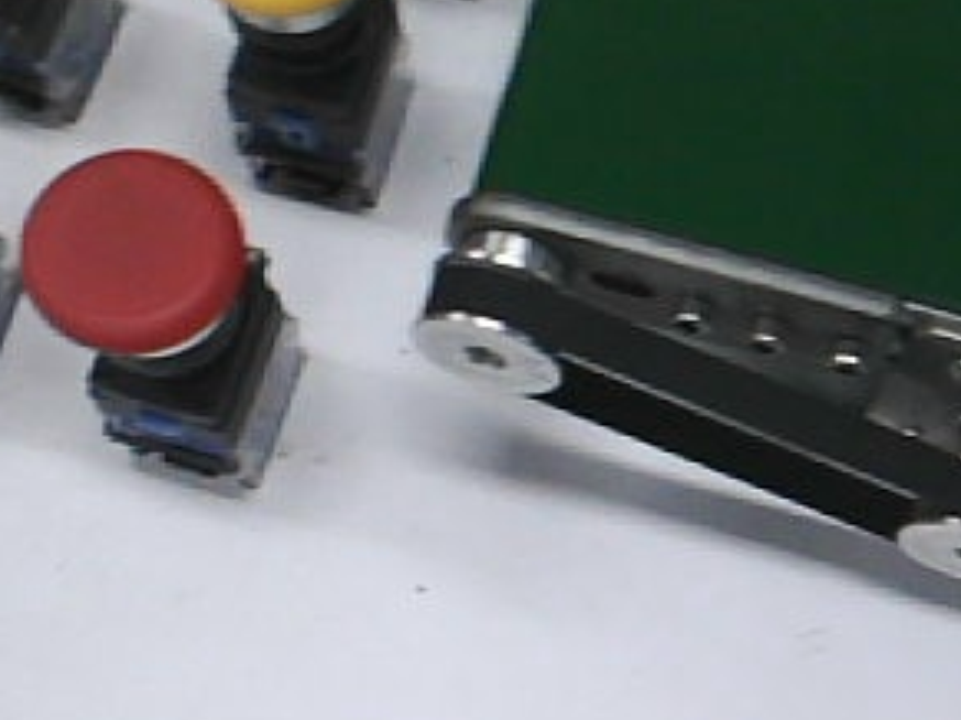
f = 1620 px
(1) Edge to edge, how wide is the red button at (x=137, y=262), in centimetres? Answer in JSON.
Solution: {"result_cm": 3.7}
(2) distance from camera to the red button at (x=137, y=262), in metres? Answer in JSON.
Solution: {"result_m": 0.275}
